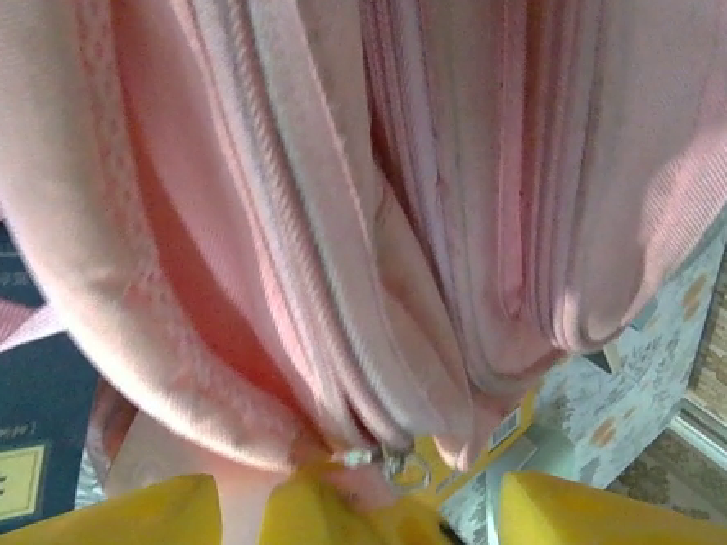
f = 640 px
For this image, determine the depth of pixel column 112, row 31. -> approx. 8.9 centimetres
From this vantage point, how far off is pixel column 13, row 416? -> approx. 21.2 centimetres
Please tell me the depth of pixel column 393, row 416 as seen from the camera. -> approx. 12.3 centimetres
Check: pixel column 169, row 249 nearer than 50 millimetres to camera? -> no
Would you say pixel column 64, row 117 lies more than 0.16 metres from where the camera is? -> no
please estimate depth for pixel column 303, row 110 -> approx. 8.3 centimetres
